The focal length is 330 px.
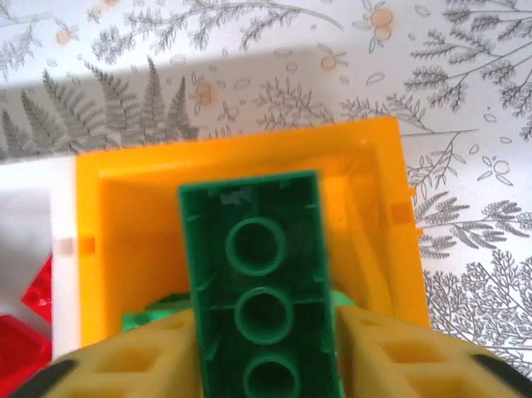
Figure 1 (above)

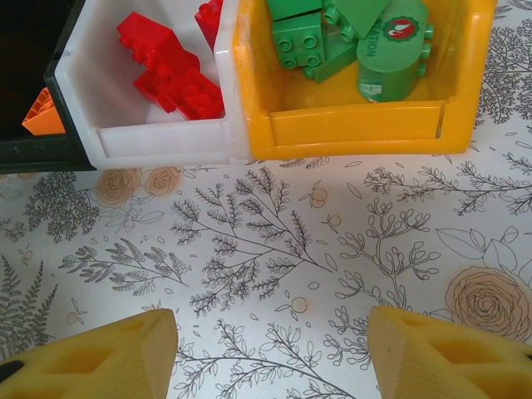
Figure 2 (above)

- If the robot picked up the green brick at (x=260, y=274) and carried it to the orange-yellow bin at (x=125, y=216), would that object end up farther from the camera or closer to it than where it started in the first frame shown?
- Farther
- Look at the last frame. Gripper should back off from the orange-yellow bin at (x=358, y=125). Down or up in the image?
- Down
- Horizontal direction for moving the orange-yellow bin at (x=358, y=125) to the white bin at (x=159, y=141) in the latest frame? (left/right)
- Left
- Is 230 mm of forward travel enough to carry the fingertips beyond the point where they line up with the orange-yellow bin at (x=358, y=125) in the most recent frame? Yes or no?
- Yes
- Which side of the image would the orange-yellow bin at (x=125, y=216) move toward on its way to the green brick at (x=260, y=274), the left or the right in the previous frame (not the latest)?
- Right
